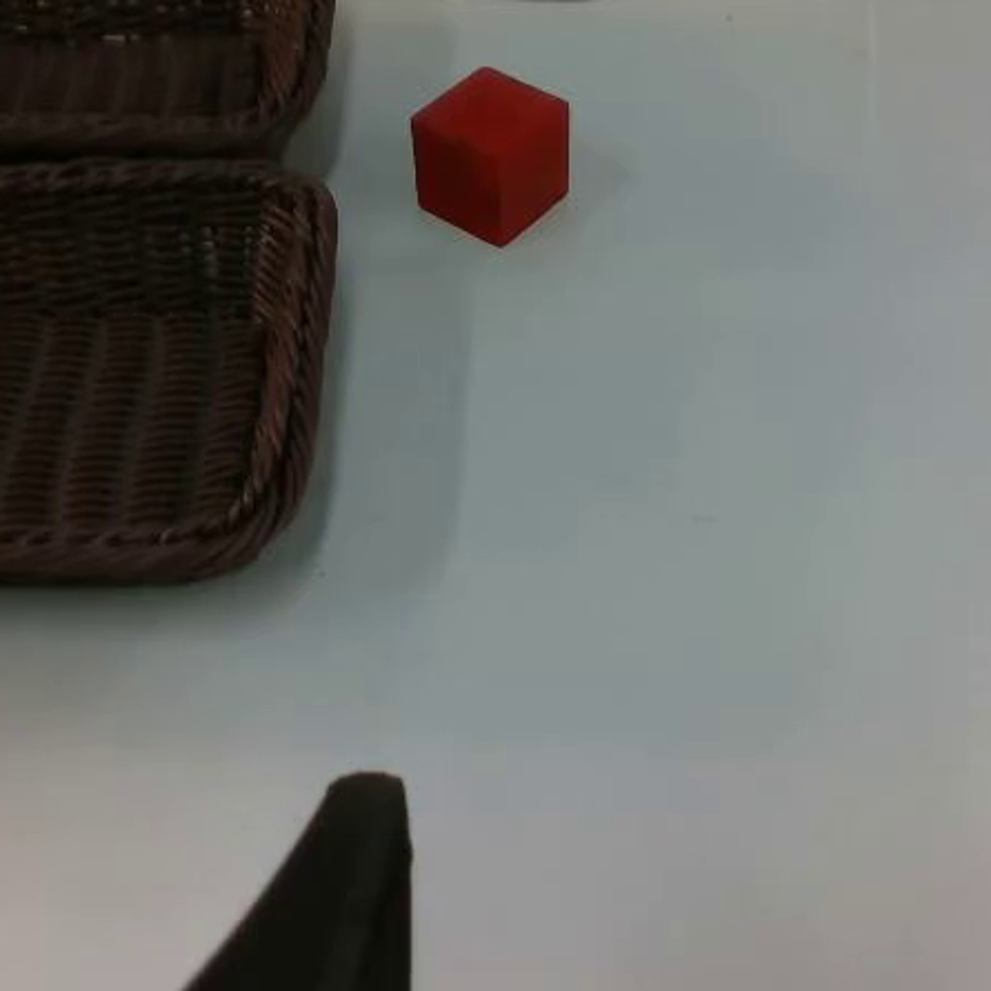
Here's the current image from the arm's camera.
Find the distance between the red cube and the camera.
56 cm
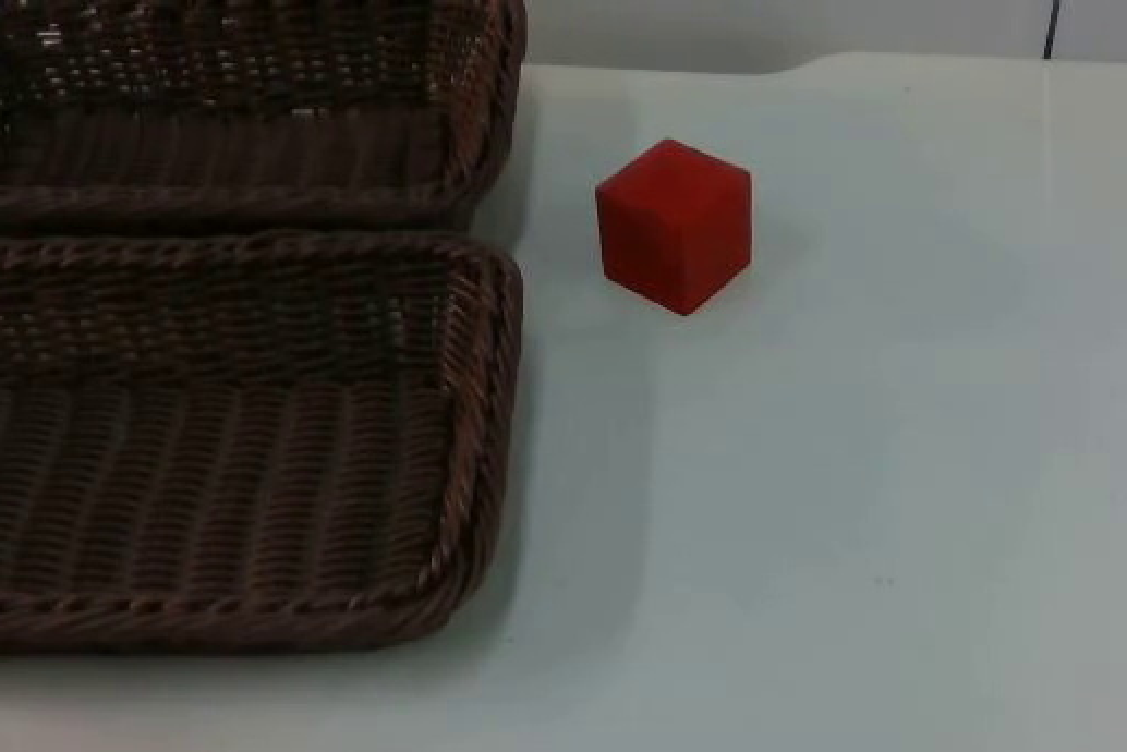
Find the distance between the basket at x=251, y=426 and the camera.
54 cm
